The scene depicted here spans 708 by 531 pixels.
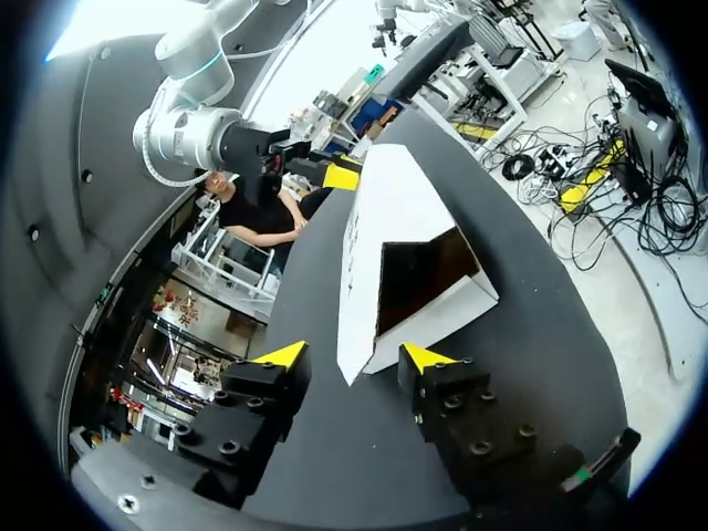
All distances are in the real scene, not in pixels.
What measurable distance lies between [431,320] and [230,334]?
5.13 m

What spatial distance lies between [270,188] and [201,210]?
409.8 centimetres

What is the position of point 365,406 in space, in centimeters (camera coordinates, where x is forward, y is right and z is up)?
(19.0, 0.9, -13.9)

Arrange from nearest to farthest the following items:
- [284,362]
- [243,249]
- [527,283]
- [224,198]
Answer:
1. [284,362]
2. [527,283]
3. [224,198]
4. [243,249]

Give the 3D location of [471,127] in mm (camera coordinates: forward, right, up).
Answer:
(1517, 945, 1080)

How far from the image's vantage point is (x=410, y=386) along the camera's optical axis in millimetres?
93

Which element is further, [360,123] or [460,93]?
[360,123]

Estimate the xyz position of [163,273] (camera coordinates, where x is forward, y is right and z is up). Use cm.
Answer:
(265.4, -292.2, -21.0)

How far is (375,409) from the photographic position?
0.583ft

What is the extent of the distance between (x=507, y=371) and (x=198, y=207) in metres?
4.63

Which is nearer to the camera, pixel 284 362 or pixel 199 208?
pixel 284 362

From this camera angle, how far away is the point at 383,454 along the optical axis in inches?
5.57

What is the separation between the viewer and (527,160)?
943 mm

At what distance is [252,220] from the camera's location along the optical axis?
142.9cm

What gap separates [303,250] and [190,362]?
5111 millimetres

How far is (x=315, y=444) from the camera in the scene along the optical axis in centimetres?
21.2

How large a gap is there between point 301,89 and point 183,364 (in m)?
6.28

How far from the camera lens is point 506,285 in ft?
0.45

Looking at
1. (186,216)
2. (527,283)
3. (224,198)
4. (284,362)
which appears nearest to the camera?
(284,362)

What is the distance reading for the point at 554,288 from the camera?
103 millimetres

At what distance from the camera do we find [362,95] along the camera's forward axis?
11.712 ft

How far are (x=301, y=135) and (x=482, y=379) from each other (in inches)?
208.30

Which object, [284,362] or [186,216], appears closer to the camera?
[284,362]
